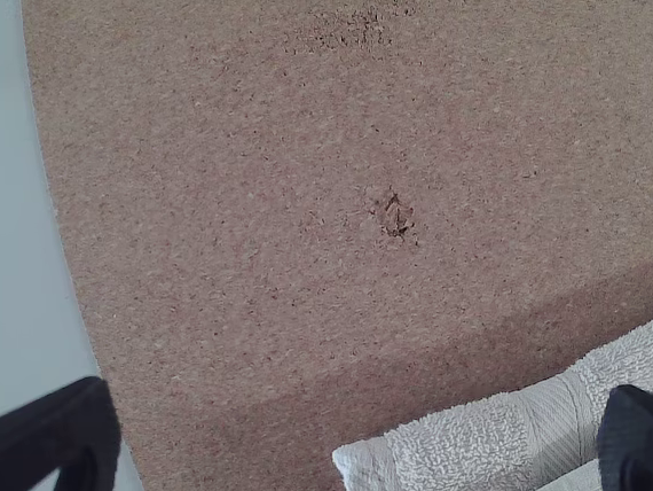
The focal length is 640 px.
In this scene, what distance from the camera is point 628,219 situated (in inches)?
8.64

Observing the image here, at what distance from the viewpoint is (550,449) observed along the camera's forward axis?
177mm

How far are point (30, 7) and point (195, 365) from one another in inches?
6.49

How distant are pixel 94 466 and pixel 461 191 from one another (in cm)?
16.6

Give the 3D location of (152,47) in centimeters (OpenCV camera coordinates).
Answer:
(-6.6, -7.5, 21.8)

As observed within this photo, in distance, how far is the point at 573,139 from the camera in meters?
0.22

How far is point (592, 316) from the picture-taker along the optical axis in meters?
0.22

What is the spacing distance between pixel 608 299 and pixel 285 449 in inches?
5.24

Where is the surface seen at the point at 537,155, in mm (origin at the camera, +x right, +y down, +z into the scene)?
(77, -33, 219)

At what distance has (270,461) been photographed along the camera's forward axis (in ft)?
0.72

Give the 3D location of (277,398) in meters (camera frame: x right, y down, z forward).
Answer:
(-0.018, 0.054, 0.218)

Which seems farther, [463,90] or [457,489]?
[463,90]

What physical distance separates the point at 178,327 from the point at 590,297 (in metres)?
0.15

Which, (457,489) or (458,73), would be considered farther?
(458,73)

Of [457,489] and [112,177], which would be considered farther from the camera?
[112,177]

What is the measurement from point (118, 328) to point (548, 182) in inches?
6.54

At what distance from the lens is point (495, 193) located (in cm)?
21.9

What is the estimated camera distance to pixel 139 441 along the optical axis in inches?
8.60

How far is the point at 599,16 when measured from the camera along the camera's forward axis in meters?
0.22

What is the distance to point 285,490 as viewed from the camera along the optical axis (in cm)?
21.8
